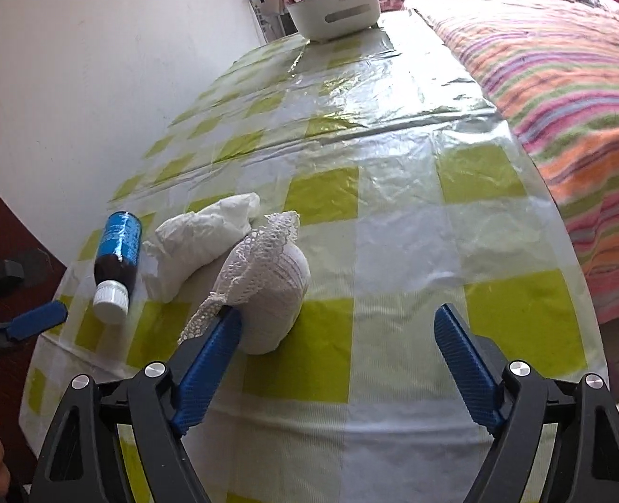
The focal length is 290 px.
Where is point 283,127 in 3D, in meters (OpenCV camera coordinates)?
(-0.031, -0.137, 0.303)

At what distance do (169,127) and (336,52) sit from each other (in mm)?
368

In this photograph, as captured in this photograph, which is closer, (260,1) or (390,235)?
(390,235)

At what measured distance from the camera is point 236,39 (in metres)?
1.052

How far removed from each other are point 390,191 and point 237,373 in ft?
0.481

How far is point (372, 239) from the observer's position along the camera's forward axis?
0.167 meters

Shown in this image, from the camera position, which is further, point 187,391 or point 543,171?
point 543,171

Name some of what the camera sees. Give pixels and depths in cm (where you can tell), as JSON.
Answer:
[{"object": "green-checked table", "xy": [382, 256], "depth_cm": 15.7}, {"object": "white basket", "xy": [335, 11], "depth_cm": 46.4}, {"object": "striped bed", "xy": [618, 124]}, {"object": "crumpled white tissue", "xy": [202, 240], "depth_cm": 17.7}, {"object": "brown bottle", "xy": [116, 259], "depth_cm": 21.1}]

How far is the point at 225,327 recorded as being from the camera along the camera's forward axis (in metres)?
0.105

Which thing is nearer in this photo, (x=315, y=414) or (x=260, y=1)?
(x=315, y=414)

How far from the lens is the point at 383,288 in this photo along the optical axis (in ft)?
0.477

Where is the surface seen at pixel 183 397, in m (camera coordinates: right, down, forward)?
(-0.036, 0.041, 0.068)

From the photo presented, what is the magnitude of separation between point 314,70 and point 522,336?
46.8 cm

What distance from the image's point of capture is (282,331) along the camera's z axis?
0.133 meters

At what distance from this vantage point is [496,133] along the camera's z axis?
0.181m

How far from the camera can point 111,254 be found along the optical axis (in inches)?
8.28

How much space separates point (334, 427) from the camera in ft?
0.367

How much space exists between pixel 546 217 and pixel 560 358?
84mm
